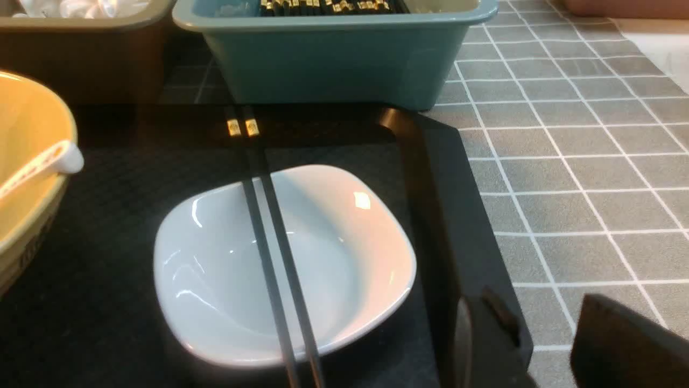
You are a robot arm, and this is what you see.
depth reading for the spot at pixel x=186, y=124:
15 inches
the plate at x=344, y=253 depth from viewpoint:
11 inches
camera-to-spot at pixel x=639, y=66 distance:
19 inches
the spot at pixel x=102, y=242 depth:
12 inches
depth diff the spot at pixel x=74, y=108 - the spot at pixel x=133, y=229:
3 inches
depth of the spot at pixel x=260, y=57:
14 inches
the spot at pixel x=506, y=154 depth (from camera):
15 inches
